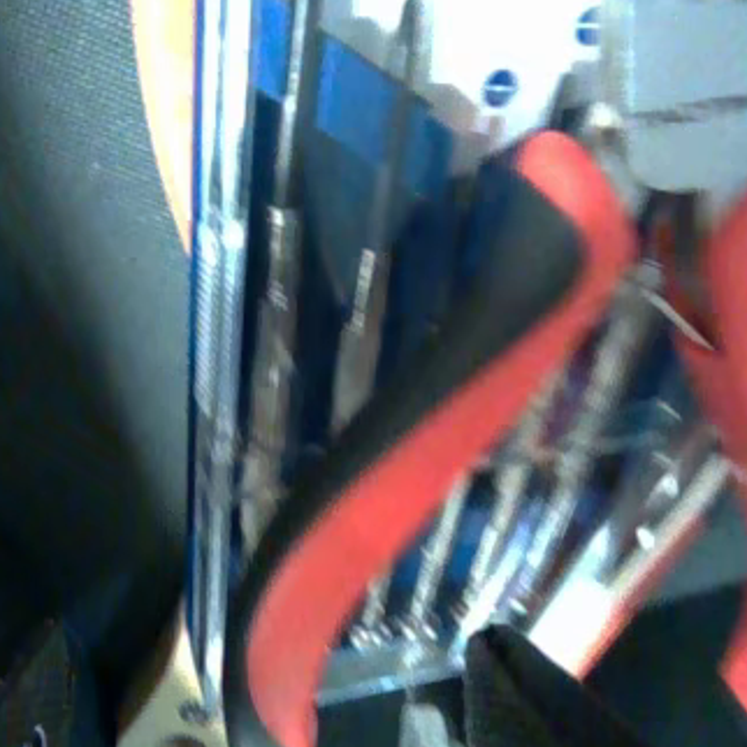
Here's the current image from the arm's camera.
### In this picture, how far from the camera is the handle at (x=434, y=421)? A rough figure will do.
0.07 m

### Up or down in the image to point at the handle at (x=434, y=421)?
up

### which way to nudge the arm for the handle at (x=434, y=421), left or right
right

